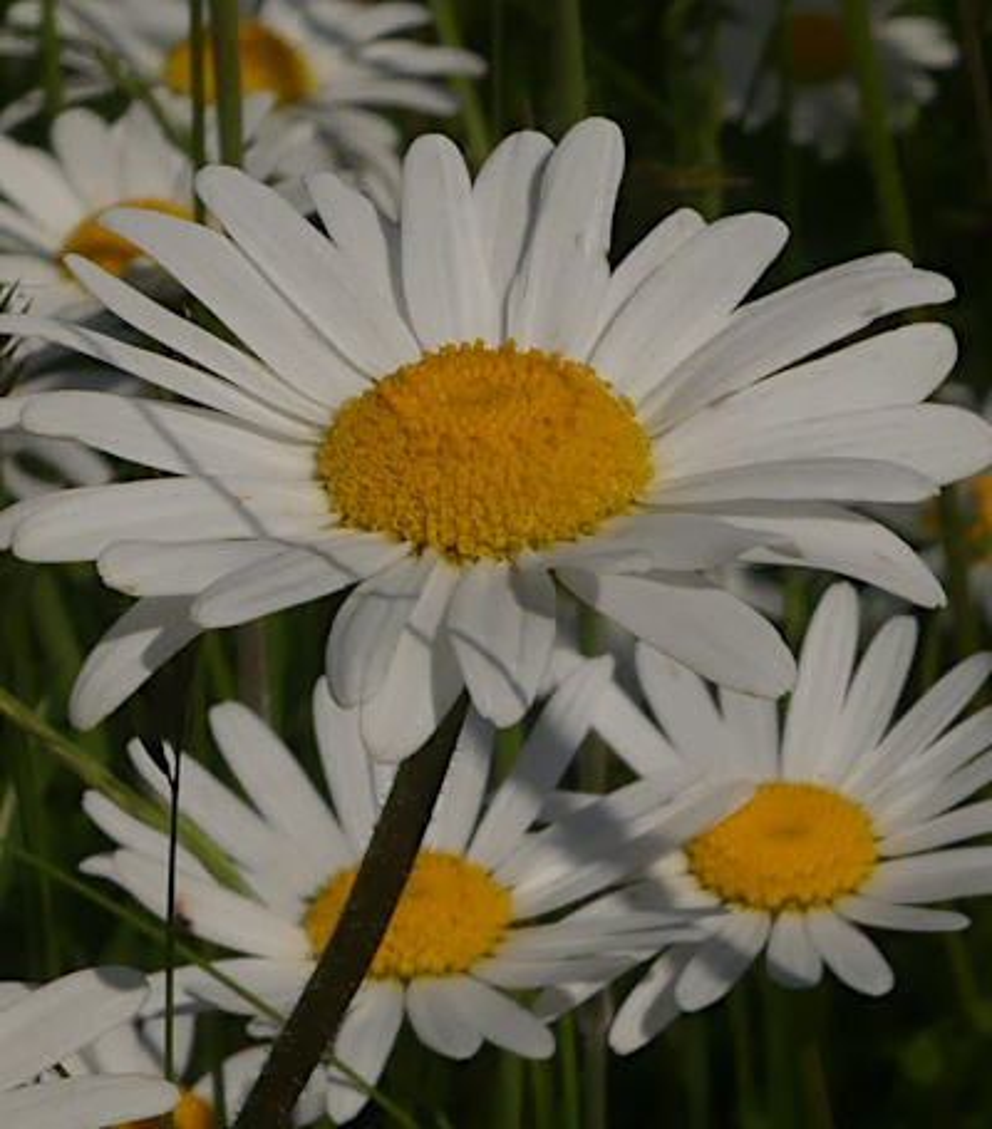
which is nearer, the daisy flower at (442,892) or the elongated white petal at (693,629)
The elongated white petal
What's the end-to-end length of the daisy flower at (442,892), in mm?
Approx. 38mm
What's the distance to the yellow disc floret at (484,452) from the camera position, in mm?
Approx. 208mm
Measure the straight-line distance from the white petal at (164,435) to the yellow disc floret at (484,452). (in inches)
Approx. 0.7in
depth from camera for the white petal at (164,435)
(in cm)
Approx. 20.9cm
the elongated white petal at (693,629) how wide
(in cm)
Approx. 0.4cm
